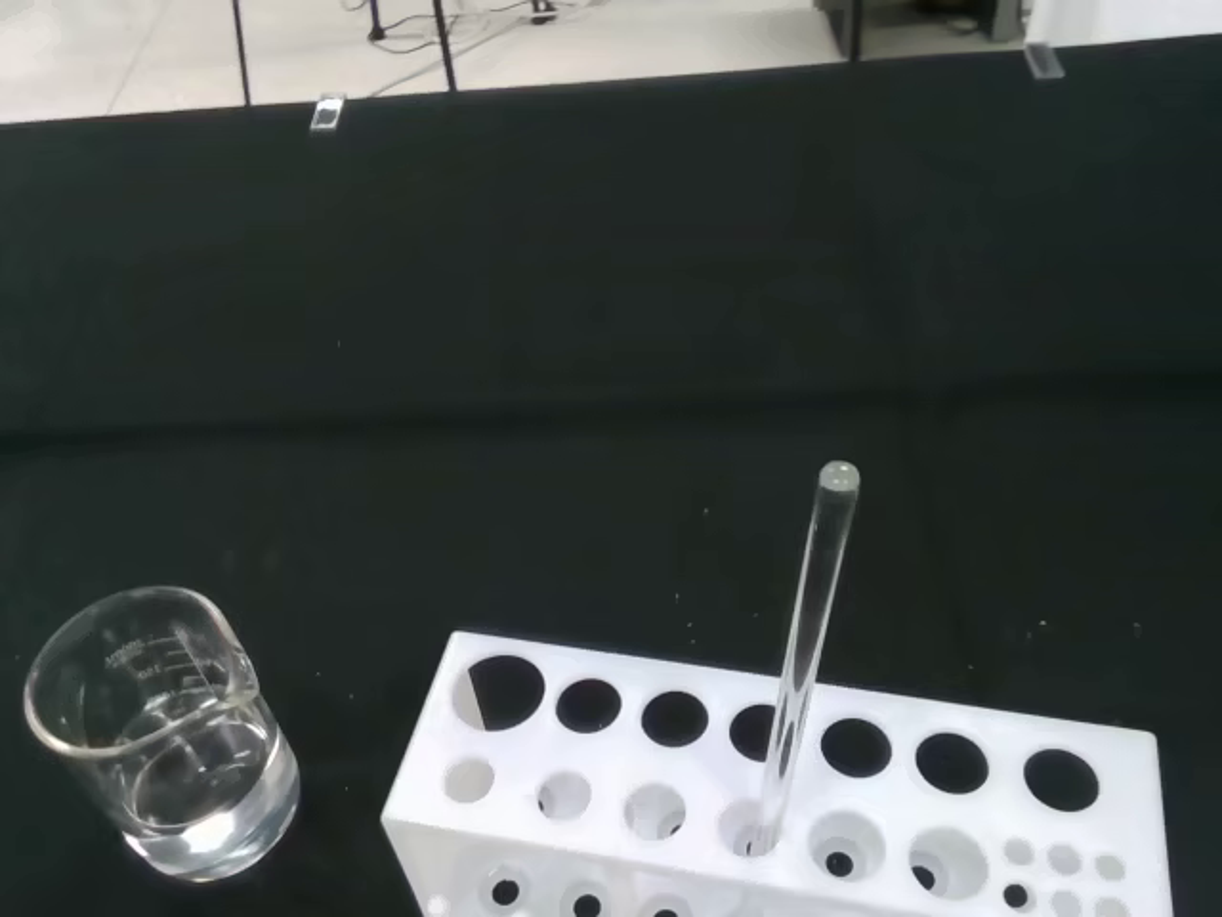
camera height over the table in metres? 0.414m
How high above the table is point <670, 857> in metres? 0.089m
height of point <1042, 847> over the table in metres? 0.089m
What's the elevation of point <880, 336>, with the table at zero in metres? 0.000m
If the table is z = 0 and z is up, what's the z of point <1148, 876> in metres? 0.089m
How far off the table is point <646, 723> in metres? 0.080m
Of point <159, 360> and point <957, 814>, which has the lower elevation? point <159, 360>
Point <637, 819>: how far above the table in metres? 0.082m
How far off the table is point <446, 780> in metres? 0.087m
